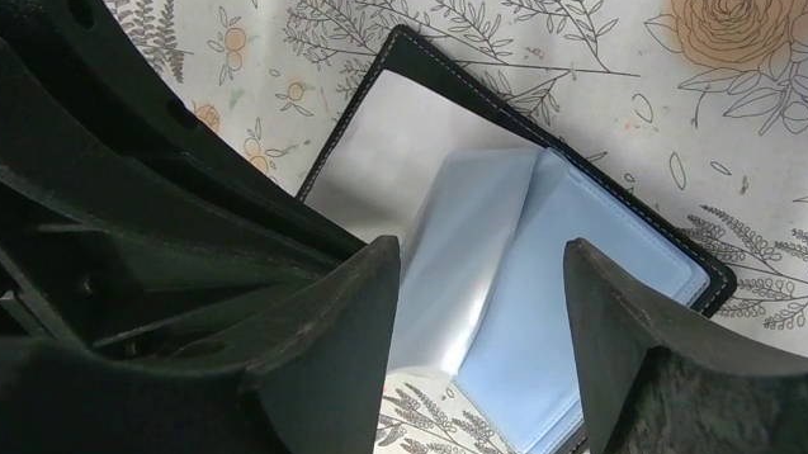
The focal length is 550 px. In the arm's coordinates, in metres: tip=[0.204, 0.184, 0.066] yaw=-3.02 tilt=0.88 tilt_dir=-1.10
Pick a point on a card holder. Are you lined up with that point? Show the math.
Card holder: at (409, 57)
Where the gripper would land if lowered vertically: (540, 224)
Gap right in the picture ≈ -0.054 m
Gap up in the picture ≈ 0.064 m
Picture right, in the arm's axes = (cos(yaw), sin(yaw)) = (cos(-3.02), sin(-3.02)) = (-0.993, -0.121)
Picture up, in the arm's axes = (-sin(yaw), cos(yaw)) = (0.121, -0.993)
Move = gap right * picture right + gap up * picture up = -0.054 * (-0.993, -0.121) + 0.064 * (0.121, -0.993) = (0.061, -0.057) m
Target = tip + move = (0.204, 0.184) + (0.061, -0.057) = (0.265, 0.127) m
Length of the move = sqrt(0.061^2 + (-0.057)^2) = 0.083 m
Lined up (within 0.02 m)? 0.083 >= 0.02, so no
